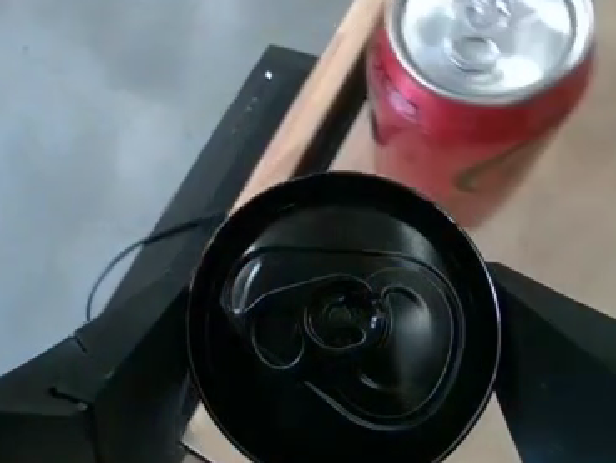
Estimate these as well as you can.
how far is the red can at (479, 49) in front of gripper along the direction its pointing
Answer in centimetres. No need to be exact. Still 5 centimetres.
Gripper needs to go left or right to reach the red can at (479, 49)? Should be right.
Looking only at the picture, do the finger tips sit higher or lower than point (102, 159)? In the picture, the finger tips appear lower than point (102, 159).
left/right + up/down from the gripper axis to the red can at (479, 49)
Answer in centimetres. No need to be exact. It's 4 centimetres to the right and 4 centimetres up.
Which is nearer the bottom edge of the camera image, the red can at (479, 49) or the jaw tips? The jaw tips are nearer the bottom of the camera image than the red can at (479, 49).
